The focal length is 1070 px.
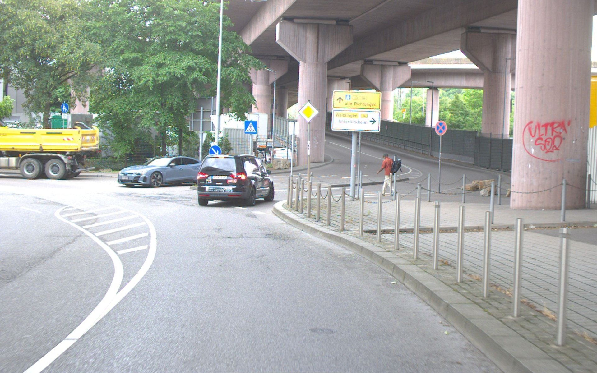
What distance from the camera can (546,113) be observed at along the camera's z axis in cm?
2801

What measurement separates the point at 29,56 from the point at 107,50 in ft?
14.5

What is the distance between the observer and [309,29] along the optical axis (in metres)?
75.2

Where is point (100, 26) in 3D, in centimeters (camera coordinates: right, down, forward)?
(-1149, -906, 6238)

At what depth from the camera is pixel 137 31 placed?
6207 centimetres

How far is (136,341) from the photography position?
920 cm

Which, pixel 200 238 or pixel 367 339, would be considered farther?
pixel 200 238

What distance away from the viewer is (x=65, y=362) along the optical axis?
324 inches

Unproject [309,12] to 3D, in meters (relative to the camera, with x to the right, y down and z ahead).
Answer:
(0.89, -11.64, 73.54)

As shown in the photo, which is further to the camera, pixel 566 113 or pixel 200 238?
pixel 566 113

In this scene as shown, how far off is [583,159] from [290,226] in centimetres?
809

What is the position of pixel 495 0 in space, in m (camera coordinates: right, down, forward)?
(13.48, -12.27, 72.24)

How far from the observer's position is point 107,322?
1039 cm

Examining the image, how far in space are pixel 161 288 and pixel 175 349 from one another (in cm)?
444

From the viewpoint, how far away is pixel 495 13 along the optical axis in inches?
2847

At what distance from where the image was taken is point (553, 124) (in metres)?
27.9

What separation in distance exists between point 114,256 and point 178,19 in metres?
45.3

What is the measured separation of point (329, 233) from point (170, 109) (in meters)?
40.6

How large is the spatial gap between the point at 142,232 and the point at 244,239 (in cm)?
263

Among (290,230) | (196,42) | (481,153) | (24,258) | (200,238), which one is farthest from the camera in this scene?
(481,153)

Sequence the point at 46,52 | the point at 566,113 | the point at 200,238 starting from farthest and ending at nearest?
the point at 46,52, the point at 566,113, the point at 200,238

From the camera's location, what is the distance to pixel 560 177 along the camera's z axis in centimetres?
2789
